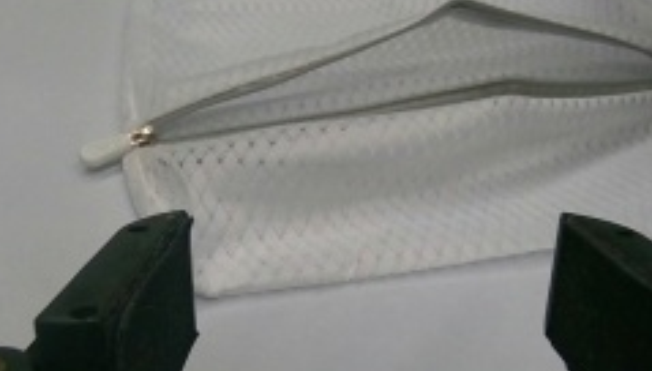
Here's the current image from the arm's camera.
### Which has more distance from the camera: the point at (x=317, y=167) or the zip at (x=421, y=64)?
the zip at (x=421, y=64)

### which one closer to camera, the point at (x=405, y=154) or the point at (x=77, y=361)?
the point at (x=77, y=361)

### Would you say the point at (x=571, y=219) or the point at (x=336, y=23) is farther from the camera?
the point at (x=336, y=23)

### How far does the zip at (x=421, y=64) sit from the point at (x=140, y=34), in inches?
5.5 in

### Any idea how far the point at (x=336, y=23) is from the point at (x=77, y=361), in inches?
10.9 in

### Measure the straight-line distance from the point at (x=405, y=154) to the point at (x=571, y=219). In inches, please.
5.6 in

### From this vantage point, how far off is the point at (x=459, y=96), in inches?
10.6 in

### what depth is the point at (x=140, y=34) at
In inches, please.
11.8 in

